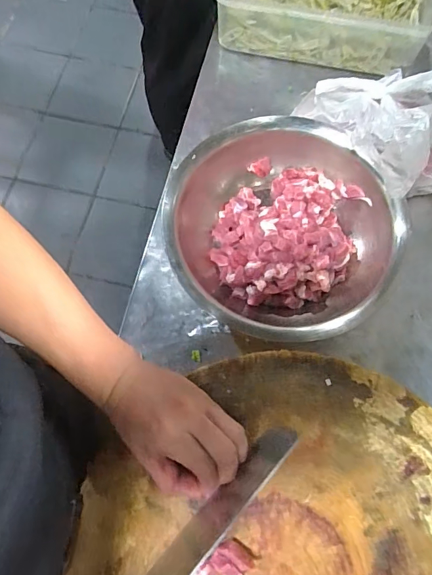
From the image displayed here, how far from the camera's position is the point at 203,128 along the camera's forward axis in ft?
2.48

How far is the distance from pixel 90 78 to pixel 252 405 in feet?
5.13

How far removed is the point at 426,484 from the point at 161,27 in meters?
1.31

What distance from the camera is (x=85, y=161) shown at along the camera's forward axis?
1513mm

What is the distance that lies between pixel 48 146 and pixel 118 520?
1.51m

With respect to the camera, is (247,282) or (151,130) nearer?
(247,282)

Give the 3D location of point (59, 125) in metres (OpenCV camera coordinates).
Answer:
(-0.593, -0.614, 1.589)

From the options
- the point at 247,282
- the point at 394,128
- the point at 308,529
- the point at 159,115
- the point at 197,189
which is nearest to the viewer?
the point at 308,529

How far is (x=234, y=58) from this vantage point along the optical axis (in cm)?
72.8

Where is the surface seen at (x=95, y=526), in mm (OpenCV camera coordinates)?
(-104, 207, 366)

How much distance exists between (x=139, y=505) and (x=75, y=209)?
1.26 m

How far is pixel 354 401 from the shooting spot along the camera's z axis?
16.03 inches

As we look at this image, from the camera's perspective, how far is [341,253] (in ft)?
1.88

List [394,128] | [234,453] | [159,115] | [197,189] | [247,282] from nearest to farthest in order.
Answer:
1. [234,453]
2. [394,128]
3. [247,282]
4. [197,189]
5. [159,115]

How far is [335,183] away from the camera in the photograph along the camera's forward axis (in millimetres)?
615

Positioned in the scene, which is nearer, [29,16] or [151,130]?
[151,130]

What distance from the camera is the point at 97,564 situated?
1.182 ft

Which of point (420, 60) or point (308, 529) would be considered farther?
point (420, 60)

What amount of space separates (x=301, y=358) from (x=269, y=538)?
0.16 meters

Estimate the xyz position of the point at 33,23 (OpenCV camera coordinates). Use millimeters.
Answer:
(-745, -1077, 1704)

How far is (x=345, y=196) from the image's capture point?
607 millimetres

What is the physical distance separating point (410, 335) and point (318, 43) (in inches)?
19.29

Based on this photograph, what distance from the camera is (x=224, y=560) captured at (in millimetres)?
356
